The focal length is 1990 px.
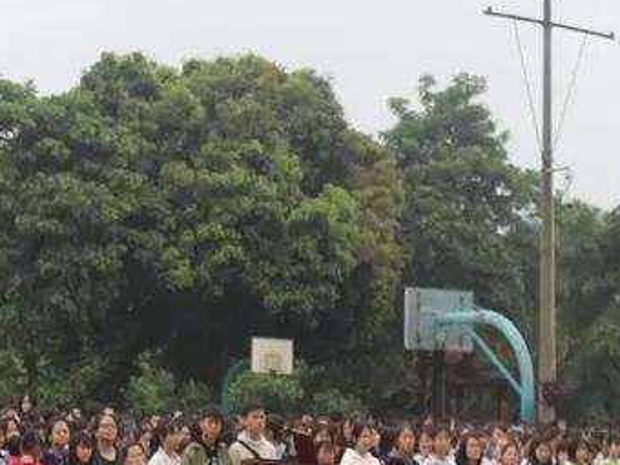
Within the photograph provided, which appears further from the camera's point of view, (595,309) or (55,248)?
(595,309)

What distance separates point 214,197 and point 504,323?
803 cm

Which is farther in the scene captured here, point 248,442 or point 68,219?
point 68,219

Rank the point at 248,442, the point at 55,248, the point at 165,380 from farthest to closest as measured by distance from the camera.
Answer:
1. the point at 165,380
2. the point at 55,248
3. the point at 248,442

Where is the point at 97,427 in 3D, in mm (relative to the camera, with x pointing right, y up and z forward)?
(-1747, -1604, 16343)

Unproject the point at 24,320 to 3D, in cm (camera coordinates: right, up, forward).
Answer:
(-600, -184, 4184)

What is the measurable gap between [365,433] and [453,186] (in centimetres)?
3594

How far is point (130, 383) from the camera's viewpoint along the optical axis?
47734mm

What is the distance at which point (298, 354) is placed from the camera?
48170 mm

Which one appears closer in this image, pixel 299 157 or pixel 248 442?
pixel 248 442

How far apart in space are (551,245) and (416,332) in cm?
625

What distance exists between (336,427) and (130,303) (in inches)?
999

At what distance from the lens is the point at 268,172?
4600 centimetres

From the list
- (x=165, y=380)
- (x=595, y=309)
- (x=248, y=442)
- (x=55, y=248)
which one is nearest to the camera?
(x=248, y=442)

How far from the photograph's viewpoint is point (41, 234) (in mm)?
41475

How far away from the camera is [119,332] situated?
145 feet

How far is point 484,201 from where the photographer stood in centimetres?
5337

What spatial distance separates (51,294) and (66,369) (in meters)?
4.25

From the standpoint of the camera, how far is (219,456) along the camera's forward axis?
56.1ft

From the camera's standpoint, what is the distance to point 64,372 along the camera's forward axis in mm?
45413

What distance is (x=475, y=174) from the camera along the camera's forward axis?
53222mm

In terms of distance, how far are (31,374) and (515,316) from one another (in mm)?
14497

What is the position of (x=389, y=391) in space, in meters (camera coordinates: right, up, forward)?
(2.18, -4.36, 54.67)
